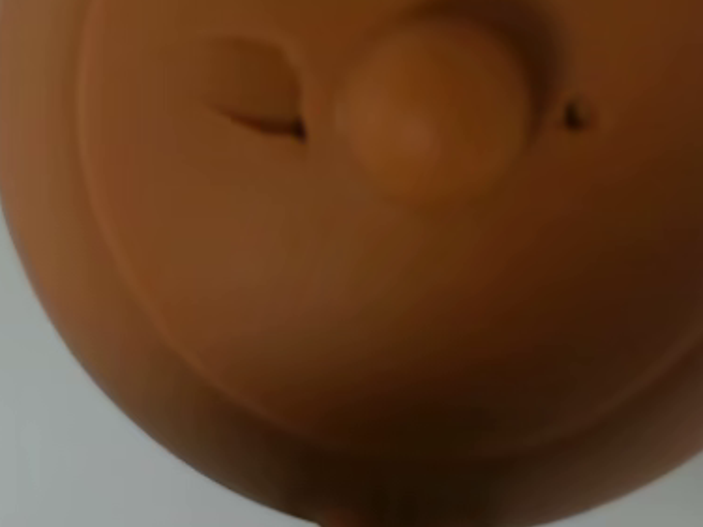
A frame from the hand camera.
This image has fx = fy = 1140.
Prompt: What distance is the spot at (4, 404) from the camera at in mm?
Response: 523mm

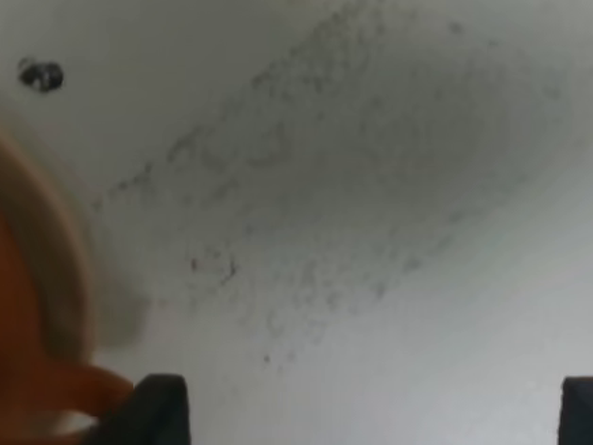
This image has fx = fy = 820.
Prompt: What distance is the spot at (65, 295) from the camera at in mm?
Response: 203mm

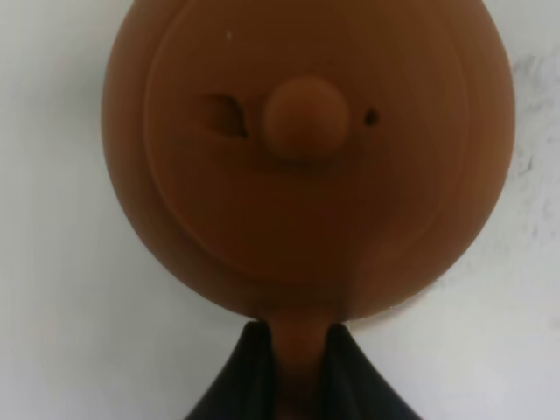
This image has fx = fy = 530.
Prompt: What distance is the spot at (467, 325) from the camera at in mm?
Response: 206mm

